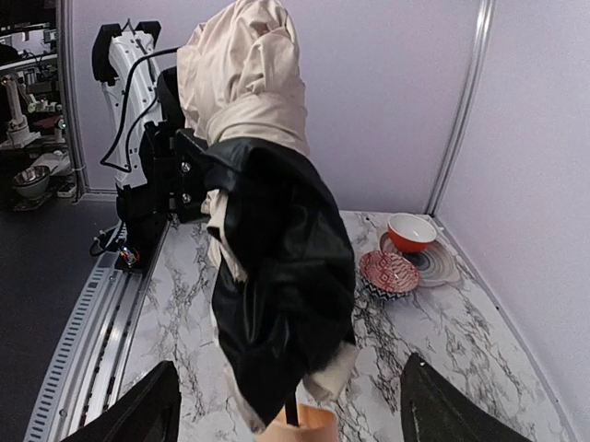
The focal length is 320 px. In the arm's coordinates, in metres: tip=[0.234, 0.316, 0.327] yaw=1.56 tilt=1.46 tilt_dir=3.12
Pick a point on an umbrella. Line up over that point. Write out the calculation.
Umbrella: pixel (281, 249)
Going straight down, the gripper lands at: (279, 416)
Gap right in the image ≈ -0.005 m
Gap up in the image ≈ 0.043 m
Image right, in the arm's axes = (cos(yaw), sin(yaw)) = (cos(1.56), sin(1.56)) = (0.011, 1.000)
Image up, in the arm's axes = (-sin(yaw), cos(yaw)) = (-1.000, 0.011)
Move = gap right × image right + gap up × image up = -0.005 × (0.011, 1.000) + 0.043 × (-1.000, 0.011) = (-0.043, -0.005) m
New position = tip + move = (0.234, 0.316) + (-0.043, -0.005) = (0.191, 0.311) m
Distance to move = √((-0.043)² + (-0.005)²) = 0.043 m
Lined up to begin with (within 0.02 m)? 0.043 ≥ 0.02, so no
